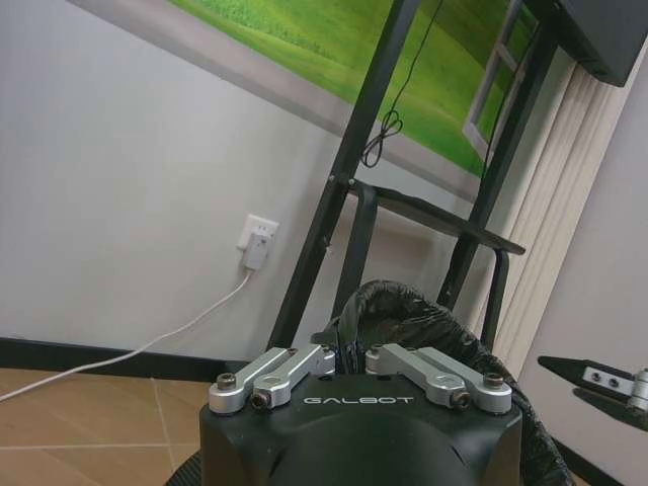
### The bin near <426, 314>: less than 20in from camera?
yes

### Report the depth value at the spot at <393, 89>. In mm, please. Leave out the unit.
1054

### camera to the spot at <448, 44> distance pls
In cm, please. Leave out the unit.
110.4

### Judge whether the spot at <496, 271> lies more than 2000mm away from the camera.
no

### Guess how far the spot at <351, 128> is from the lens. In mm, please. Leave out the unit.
883

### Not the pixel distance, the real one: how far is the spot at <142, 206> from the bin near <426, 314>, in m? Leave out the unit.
0.711

